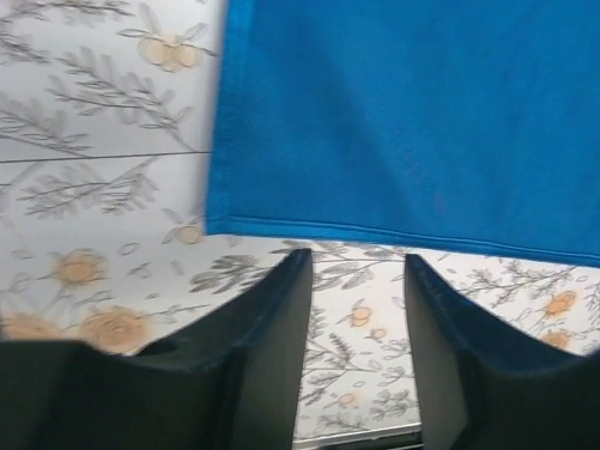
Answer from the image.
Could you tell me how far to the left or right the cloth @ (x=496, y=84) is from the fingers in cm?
Right 5.8 cm.
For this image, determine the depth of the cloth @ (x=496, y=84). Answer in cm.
Around 19.9 cm.
